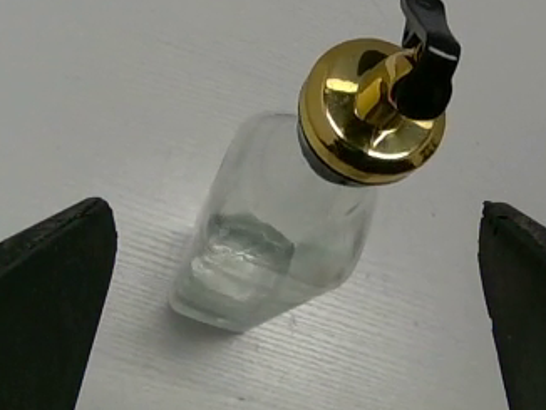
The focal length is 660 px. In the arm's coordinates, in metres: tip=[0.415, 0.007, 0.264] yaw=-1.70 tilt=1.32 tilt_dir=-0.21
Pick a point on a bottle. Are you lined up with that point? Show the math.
Bottle: at (283, 223)
Going straight down, the gripper lands at: (173, 347)
Gap right in the picture ~ 0.012 m
Gap up in the picture ~ 0.016 m
Picture right, in the arm's axes = (cos(yaw), sin(yaw)) = (cos(-1.70), sin(-1.70)) = (-0.129, -0.992)
Picture up, in the arm's axes = (-sin(yaw), cos(yaw)) = (0.992, -0.129)
Move = gap right * picture right + gap up * picture up = 0.012 * (-0.129, -0.992) + 0.016 * (0.992, -0.129) = (0.014, -0.014) m
Target = tip + move = (0.415, 0.007) + (0.014, -0.014) = (0.429, -0.007) m
Distance to move = sqrt(0.014**2 + (-0.014)**2) = 0.01980 m
Lined up (within 0.02 m)? 0.01980 < 0.02, so yes
